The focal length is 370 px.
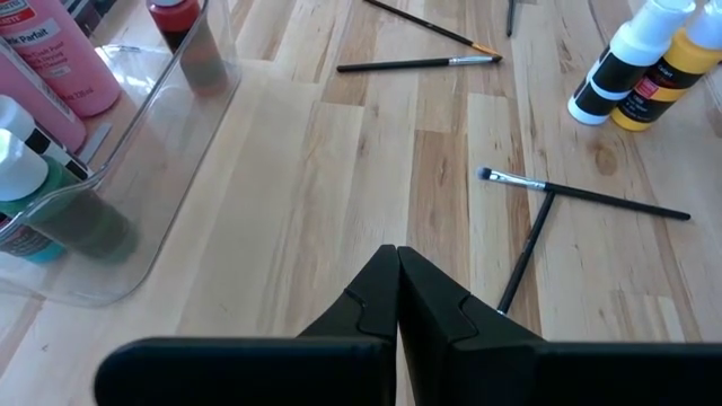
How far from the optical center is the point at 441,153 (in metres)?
0.290

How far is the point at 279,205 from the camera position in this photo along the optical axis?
26.5 centimetres

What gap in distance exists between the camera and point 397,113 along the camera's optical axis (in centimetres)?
31.0

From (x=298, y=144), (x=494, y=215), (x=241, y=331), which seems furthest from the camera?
(x=298, y=144)

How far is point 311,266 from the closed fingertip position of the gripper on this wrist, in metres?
0.142

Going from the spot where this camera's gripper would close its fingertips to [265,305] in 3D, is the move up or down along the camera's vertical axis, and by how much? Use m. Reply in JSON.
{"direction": "down", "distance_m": 0.043}

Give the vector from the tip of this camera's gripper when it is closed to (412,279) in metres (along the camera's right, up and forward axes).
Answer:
(0.001, 0.003, -0.027)

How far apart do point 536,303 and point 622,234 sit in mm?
89

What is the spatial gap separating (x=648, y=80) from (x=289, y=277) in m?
0.299

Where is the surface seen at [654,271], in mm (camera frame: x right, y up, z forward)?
(198, -44, 245)

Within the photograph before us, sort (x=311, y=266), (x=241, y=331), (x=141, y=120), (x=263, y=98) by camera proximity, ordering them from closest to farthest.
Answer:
(x=141, y=120) < (x=241, y=331) < (x=311, y=266) < (x=263, y=98)

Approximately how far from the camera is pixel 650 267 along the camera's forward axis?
247mm

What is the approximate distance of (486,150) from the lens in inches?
11.54

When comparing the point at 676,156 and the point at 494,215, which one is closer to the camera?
the point at 494,215

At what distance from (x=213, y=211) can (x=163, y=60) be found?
0.585ft

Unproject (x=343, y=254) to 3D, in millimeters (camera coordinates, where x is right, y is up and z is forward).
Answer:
(-13, -32, 248)

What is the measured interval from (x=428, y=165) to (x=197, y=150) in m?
0.182

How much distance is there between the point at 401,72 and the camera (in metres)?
0.335

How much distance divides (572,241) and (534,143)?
87 mm

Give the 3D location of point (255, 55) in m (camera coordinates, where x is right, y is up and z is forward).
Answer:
(-0.102, 0.142, 0.343)

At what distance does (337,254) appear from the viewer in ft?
0.812

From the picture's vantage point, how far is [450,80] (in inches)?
13.06

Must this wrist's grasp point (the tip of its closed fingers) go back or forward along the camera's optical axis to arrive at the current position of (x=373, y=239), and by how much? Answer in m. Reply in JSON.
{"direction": "forward", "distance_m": 0.144}

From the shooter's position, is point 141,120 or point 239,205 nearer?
point 141,120

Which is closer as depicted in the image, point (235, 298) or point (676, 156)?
point (235, 298)

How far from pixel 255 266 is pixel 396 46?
24.7 cm

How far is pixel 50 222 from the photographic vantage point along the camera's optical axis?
0.187 meters
